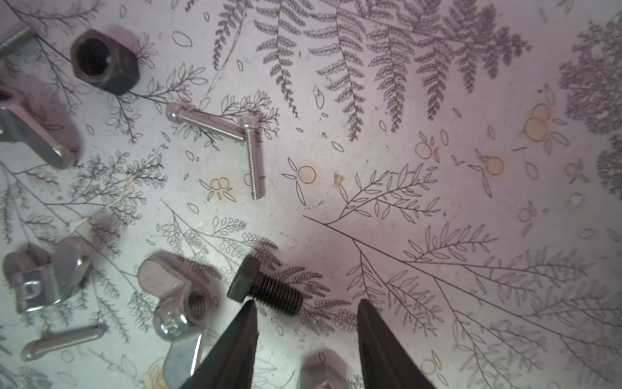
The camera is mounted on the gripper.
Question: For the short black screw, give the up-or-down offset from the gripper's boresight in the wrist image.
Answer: up by 0.9cm

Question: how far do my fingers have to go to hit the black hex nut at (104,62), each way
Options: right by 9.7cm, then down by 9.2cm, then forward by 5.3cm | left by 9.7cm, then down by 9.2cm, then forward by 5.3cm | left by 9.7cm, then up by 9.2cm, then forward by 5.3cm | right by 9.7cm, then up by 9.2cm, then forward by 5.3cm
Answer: left by 9.7cm, then up by 9.2cm, then forward by 5.3cm

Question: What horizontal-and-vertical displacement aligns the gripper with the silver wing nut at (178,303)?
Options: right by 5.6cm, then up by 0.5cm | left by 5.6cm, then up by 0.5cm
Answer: left by 5.6cm, then up by 0.5cm

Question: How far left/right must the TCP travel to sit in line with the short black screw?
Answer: left by 1.9cm

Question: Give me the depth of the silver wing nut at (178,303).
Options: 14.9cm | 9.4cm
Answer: 9.4cm

